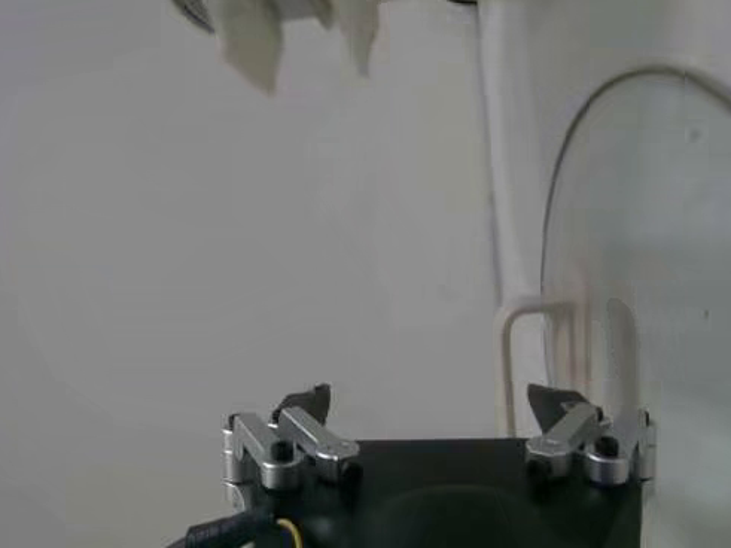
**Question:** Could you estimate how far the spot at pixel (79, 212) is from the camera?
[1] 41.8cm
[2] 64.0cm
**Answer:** 2

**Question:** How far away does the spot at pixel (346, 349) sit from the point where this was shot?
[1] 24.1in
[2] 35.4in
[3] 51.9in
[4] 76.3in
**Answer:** 1

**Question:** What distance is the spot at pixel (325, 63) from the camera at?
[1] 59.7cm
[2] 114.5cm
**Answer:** 1

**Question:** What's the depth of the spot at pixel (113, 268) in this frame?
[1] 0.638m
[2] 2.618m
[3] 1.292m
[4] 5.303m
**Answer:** 1

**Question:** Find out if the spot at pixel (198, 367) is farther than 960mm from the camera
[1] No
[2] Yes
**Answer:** 1

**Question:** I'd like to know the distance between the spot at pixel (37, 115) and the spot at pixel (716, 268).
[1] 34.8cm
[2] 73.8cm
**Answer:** 2

